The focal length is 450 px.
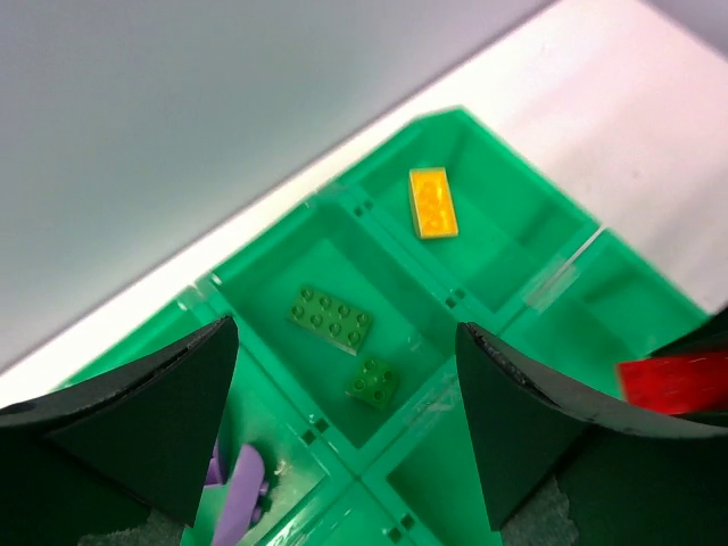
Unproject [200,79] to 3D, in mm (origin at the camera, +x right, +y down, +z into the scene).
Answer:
(-97, -118, 265)

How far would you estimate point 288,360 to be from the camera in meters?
0.345

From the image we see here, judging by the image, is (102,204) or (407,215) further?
(407,215)

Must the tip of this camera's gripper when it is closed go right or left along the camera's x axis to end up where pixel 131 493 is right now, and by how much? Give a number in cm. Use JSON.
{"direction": "left", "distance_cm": 3.8}

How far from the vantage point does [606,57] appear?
488mm

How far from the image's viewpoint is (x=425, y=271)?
299mm

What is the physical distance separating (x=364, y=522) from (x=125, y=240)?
0.828ft

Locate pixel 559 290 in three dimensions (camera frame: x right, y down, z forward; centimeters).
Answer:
(13.1, 1.0, 29.7)

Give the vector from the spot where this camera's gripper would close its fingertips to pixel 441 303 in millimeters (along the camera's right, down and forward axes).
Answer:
(58, 0, 141)

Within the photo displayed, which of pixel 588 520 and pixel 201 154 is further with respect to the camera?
pixel 201 154

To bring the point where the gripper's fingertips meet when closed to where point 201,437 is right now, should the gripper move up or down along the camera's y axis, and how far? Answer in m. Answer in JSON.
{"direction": "down", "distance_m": 0.026}

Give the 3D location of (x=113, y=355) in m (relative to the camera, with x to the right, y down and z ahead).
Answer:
(-0.171, 0.055, 0.303)

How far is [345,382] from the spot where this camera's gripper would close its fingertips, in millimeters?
202

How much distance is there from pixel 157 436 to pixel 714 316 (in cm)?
25.6

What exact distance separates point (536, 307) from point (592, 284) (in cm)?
9.3

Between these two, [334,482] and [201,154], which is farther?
[201,154]

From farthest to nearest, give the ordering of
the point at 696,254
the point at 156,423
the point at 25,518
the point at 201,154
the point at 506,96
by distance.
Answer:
the point at 506,96, the point at 696,254, the point at 201,154, the point at 156,423, the point at 25,518

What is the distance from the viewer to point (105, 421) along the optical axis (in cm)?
7.6

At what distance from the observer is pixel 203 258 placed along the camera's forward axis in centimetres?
37.7

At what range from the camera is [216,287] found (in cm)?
31.9

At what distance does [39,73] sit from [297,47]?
15.5cm

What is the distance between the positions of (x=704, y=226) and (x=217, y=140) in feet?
1.439

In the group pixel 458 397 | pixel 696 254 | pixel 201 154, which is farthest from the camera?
pixel 696 254

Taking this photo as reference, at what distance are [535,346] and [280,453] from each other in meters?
0.216

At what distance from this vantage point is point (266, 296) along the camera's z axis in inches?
14.32

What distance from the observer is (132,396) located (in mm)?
84

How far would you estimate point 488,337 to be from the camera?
0.125m
